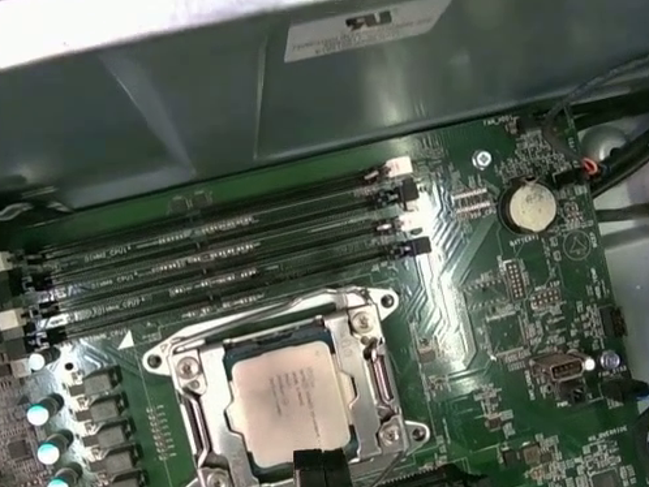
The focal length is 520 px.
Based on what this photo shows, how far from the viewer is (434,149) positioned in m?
0.214

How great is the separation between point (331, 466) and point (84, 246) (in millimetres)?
122

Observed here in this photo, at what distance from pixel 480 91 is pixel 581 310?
107mm

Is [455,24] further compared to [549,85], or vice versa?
[549,85]

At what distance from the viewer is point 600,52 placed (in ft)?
0.544

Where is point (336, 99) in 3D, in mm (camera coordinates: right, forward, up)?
(3, 140, 38)

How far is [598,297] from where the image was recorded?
224 mm

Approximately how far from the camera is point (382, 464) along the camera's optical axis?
0.667ft

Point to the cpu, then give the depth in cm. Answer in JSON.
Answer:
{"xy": [284, 399], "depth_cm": 19.3}

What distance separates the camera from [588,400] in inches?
8.69

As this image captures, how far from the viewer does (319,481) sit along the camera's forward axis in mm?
130

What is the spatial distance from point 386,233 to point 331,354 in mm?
51

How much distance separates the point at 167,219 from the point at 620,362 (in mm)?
197

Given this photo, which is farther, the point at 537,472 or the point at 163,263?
the point at 537,472

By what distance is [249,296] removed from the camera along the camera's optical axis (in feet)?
0.653

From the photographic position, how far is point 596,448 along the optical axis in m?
0.221

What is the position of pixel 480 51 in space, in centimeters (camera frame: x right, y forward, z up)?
(3.8, 13.2, 4.7)

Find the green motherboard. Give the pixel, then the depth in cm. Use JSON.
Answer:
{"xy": [502, 330], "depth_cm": 21.6}

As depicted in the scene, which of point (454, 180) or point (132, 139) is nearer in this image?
point (132, 139)
